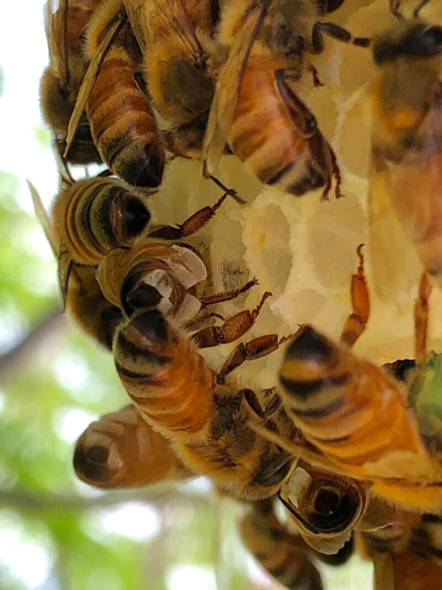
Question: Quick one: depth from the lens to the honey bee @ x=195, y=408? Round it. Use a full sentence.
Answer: From where the picture was taken, the honey bee @ x=195, y=408 is about 7cm away.

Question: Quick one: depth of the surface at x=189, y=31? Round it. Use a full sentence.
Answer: From where the picture was taken, the surface at x=189, y=31 is about 7cm away.

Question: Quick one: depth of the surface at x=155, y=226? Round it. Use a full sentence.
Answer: From where the picture was taken, the surface at x=155, y=226 is about 7cm away.

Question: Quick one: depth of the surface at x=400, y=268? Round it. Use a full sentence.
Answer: From where the picture was taken, the surface at x=400, y=268 is about 6cm away.

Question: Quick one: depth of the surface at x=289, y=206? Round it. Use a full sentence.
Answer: From where the picture was taken, the surface at x=289, y=206 is about 7cm away.

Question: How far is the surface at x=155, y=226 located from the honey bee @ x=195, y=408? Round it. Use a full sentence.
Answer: Between the surface at x=155, y=226 and the honey bee @ x=195, y=408, the distance is 1cm.

